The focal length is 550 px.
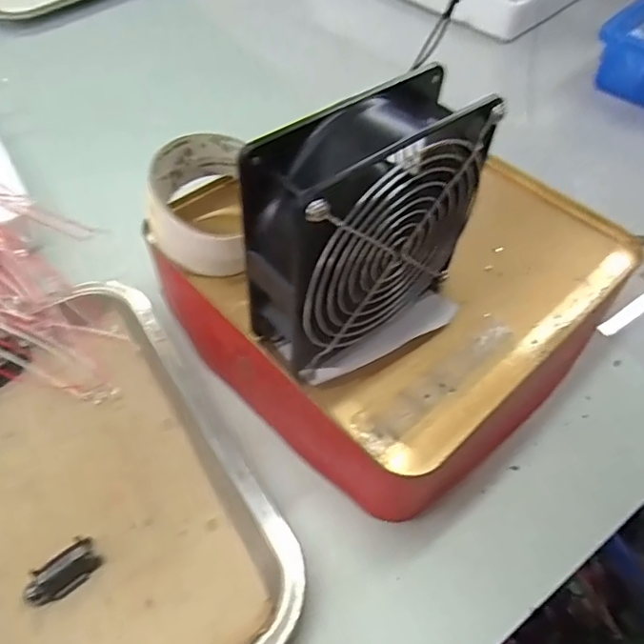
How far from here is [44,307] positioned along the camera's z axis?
0.352m

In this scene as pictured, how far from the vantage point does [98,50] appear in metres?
0.627

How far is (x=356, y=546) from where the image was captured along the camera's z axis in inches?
11.42

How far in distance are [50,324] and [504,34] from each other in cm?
58.9

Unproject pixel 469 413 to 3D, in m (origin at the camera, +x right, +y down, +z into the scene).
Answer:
(0.074, 0.046, 0.274)

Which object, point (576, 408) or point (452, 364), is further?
point (576, 408)

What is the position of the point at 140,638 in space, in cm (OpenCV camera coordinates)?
(-8.7, 15.2, 26.1)

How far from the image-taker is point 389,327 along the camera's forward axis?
0.308 meters

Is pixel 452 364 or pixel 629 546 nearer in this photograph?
pixel 452 364

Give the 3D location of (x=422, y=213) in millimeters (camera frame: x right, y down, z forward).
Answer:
(46, -50, 251)

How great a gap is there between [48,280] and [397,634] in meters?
0.299

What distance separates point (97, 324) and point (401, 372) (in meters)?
0.207

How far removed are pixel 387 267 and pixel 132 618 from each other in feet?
0.692

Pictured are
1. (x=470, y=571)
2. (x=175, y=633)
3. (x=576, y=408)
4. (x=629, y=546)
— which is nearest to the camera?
(x=175, y=633)

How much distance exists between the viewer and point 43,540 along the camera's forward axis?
0.936 feet

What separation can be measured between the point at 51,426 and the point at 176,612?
134 mm

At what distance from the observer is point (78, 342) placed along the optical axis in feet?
1.155

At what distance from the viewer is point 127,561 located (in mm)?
283

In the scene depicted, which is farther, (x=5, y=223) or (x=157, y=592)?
(x=5, y=223)

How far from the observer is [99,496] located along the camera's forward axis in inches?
11.93

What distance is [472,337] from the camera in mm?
305

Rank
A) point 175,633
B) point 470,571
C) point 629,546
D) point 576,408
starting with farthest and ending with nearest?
point 629,546
point 576,408
point 470,571
point 175,633

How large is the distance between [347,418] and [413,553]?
0.084m
